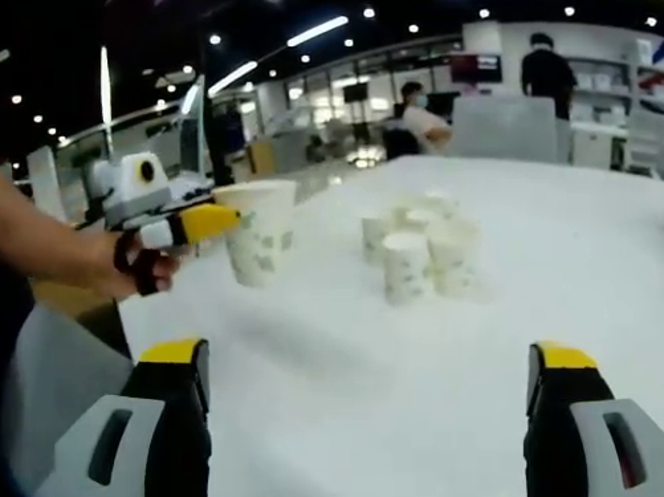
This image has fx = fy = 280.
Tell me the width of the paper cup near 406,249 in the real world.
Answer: Approx. 5.2 cm
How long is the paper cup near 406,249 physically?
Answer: Approx. 8.7 cm
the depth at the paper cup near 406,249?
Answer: Approx. 31.4 cm
